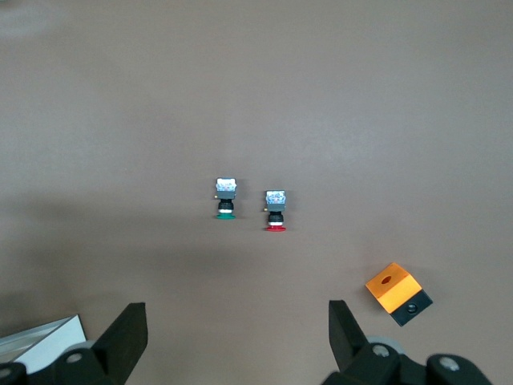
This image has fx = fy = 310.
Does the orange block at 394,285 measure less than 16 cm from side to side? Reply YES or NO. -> YES
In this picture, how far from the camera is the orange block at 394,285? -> Approximately 0.53 m
